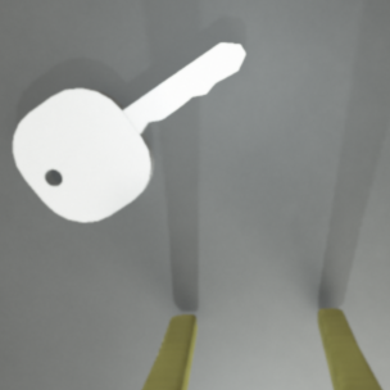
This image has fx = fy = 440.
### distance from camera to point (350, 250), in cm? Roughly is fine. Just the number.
10

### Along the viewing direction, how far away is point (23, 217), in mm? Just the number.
110

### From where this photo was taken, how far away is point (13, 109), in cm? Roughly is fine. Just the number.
10

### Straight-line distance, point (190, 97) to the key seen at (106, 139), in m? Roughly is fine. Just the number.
0.02

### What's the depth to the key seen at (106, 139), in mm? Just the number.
98

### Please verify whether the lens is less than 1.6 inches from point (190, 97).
No.

